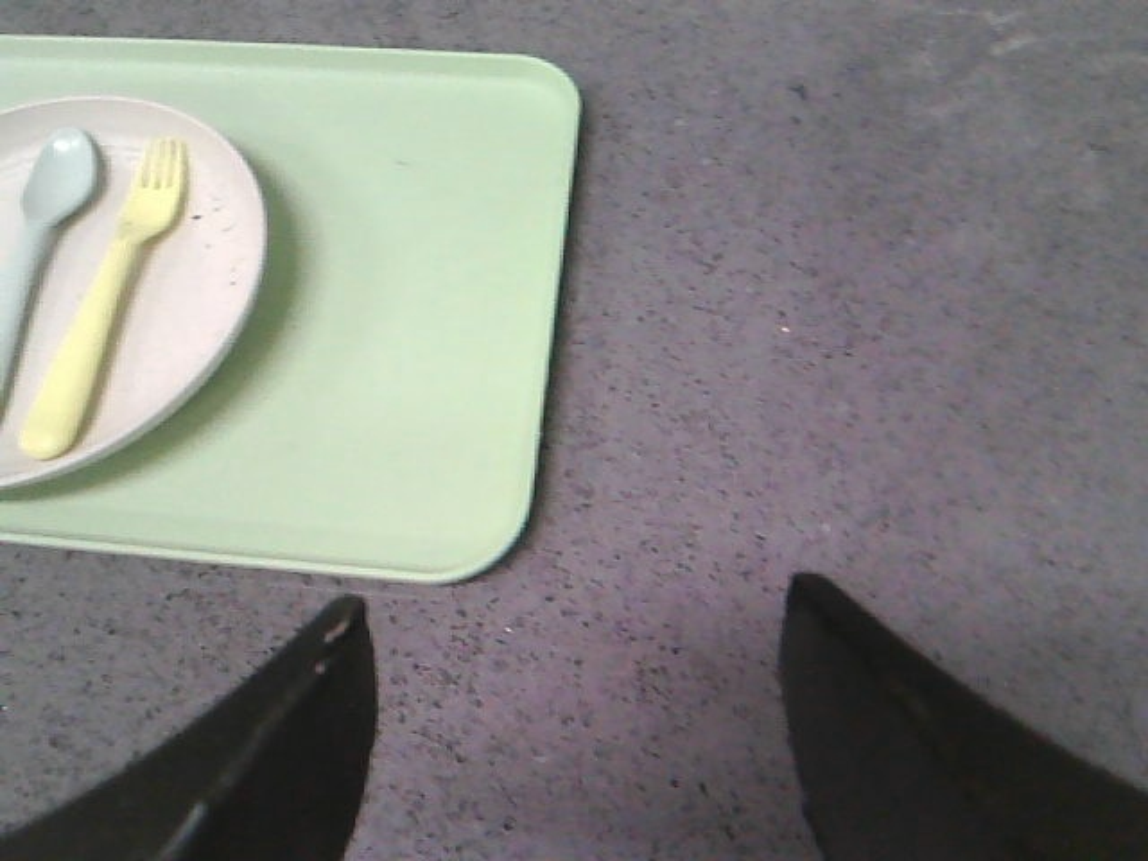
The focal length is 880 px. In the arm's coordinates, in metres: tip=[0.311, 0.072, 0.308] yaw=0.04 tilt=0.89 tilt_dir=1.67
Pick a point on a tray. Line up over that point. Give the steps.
Tray: at (361, 438)
Going straight down, the gripper lands at: (644, 817)
Offset right in the image ≈ -0.103 m
Offset up in the image ≈ 0.136 m
Image right, in the arm's axes = (cos(yaw), sin(yaw)) = (cos(0.04), sin(0.04)) = (0.999, 0.040)
Image up, in the arm's axes = (-sin(yaw), cos(yaw)) = (-0.040, 0.999)
Move = offset right × image right + offset up × image up = -0.103 × (0.999, 0.040) + 0.136 × (-0.040, 0.999) = (-0.108, 0.132) m
Target = tip + move = (0.311, 0.072) + (-0.108, 0.132) = (0.203, 0.204) m
Length of the move = √((-0.108)² + 0.132²) = 0.171 m
Lined up before the move (within 0.02 m)? 0.171 ≥ 0.02, so no
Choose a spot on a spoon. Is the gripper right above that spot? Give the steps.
Spoon: at (65, 171)
Going straight down, the gripper lands at: (644, 817)
Offset right in the image ≈ -0.245 m
Offset up in the image ≈ 0.271 m
Image right, in the arm's axes = (cos(yaw), sin(yaw)) = (cos(0.04), sin(0.04)) = (0.999, 0.040)
Image up, in the arm's axes = (-sin(yaw), cos(yaw)) = (-0.040, 0.999)
Move = offset right × image right + offset up × image up = -0.245 × (0.999, 0.040) + 0.271 × (-0.040, 0.999) = (-0.256, 0.261) m
Target = tip + move = (0.311, 0.072) + (-0.256, 0.261) = (0.055, 0.333) m
Length of the move = √((-0.256)² + 0.261²) = 0.366 m
Lined up (within 0.02 m)? 0.366 ≥ 0.02, so no
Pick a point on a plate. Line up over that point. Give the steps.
Plate: at (189, 304)
Going straight down, the gripper lands at: (644, 817)
Offset right in the image ≈ -0.180 m
Offset up in the image ≈ 0.202 m
Image right, in the arm's axes = (cos(yaw), sin(yaw)) = (cos(0.04), sin(0.04)) = (0.999, 0.040)
Image up, in the arm's axes = (-sin(yaw), cos(yaw)) = (-0.040, 0.999)
Move = offset right × image right + offset up × image up = -0.180 × (0.999, 0.040) + 0.202 × (-0.040, 0.999) = (-0.188, 0.195) m
Target = tip + move = (0.311, 0.072) + (-0.188, 0.195) = (0.123, 0.267) m
Length of the move = √((-0.188)² + 0.195²) = 0.271 m
Lined up before the move (within 0.02 m)? 0.271 ≥ 0.02, so no
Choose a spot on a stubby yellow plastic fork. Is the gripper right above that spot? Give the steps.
Stubby yellow plastic fork: at (61, 404)
Going straight down, the gripper lands at: (644, 817)
Offset right in the image ≈ -0.219 m
Offset up in the image ≈ 0.152 m
Image right, in the arm's axes = (cos(yaw), sin(yaw)) = (cos(0.04), sin(0.04)) = (0.999, 0.040)
Image up, in the arm's axes = (-sin(yaw), cos(yaw)) = (-0.040, 0.999)
Move = offset right × image right + offset up × image up = -0.219 × (0.999, 0.040) + 0.152 × (-0.040, 0.999) = (-0.225, 0.143) m
Target = tip + move = (0.311, 0.072) + (-0.225, 0.143) = (0.086, 0.215) m
Length of the move = √((-0.225)² + 0.143²) = 0.267 m
Lined up (within 0.02 m)? 0.267 ≥ 0.02, so no
